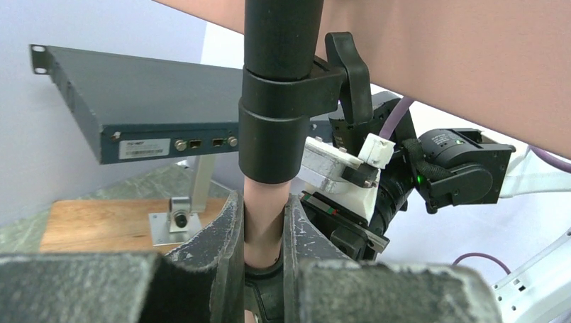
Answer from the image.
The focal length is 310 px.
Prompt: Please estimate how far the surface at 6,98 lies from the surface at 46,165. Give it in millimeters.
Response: 141 millimeters

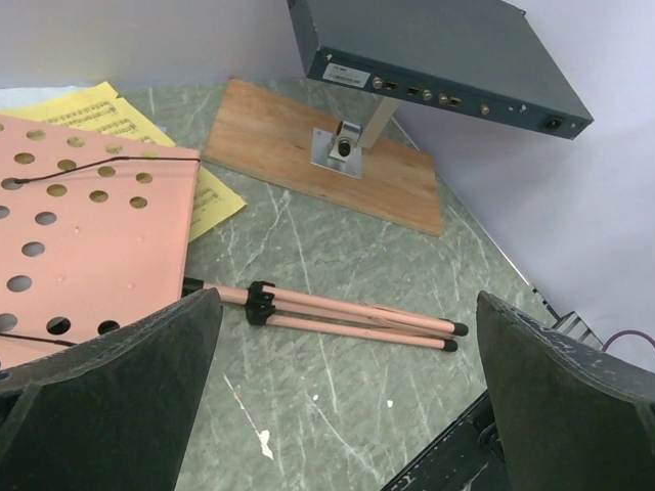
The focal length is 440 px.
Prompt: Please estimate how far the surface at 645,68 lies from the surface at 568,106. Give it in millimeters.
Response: 172 millimeters

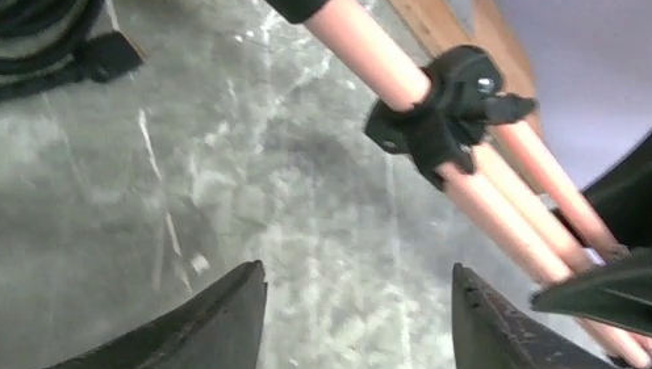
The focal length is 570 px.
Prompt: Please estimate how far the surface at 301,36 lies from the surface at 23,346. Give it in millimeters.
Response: 225 millimeters

